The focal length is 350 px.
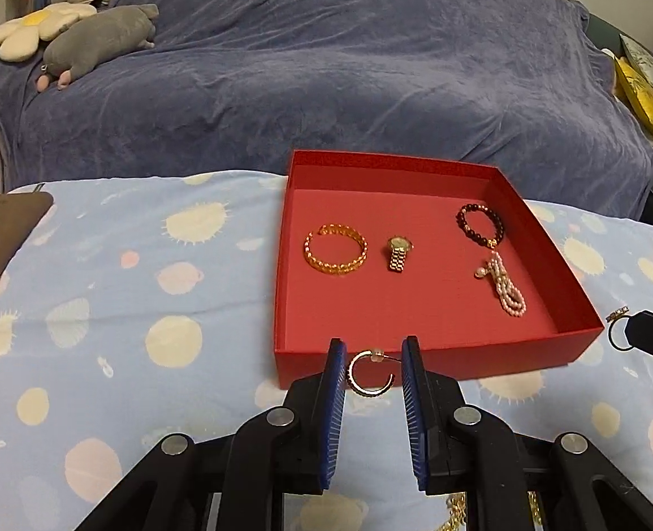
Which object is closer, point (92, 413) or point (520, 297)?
point (92, 413)

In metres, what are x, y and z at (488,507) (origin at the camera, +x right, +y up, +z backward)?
(0.027, -0.044, -0.047)

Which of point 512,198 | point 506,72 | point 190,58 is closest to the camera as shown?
point 512,198

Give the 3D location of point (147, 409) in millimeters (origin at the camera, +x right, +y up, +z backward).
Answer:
(-121, -93, -196)

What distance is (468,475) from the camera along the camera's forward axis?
6.1 centimetres

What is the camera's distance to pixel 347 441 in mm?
196

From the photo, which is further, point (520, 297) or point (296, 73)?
point (296, 73)

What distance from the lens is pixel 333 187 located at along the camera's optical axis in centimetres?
38.3

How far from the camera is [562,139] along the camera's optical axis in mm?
757

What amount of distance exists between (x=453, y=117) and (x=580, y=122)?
0.46 meters

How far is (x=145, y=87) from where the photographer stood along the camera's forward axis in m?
0.70

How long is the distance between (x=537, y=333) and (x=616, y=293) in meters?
0.16

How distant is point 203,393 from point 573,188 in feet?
3.38

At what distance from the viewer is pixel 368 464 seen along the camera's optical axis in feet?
0.61

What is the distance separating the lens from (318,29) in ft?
3.02

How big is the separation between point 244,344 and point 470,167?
1.002ft

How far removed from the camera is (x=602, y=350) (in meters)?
0.25

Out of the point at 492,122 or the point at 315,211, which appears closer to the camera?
the point at 315,211

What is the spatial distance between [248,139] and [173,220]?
0.50 meters

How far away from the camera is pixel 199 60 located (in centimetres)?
79.8

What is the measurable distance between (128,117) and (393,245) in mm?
765

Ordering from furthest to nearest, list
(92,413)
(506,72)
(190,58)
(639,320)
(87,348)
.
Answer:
(506,72)
(190,58)
(87,348)
(92,413)
(639,320)

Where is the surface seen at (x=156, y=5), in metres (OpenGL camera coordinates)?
(-0.695, 0.971, -0.947)
